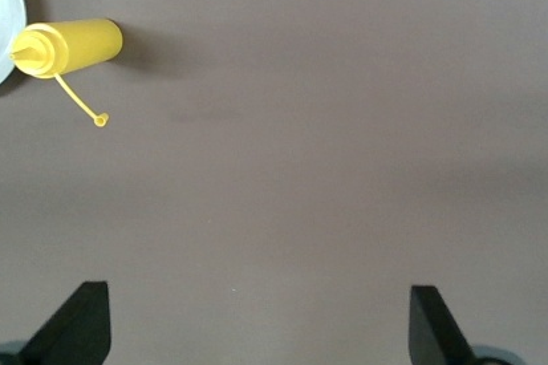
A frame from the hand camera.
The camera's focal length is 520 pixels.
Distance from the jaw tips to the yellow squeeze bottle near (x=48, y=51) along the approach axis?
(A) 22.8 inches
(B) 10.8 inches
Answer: B
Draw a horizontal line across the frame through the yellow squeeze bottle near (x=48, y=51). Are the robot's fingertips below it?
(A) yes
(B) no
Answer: A
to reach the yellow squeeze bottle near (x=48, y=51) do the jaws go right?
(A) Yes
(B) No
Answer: B
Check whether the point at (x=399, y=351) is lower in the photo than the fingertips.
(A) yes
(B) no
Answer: A
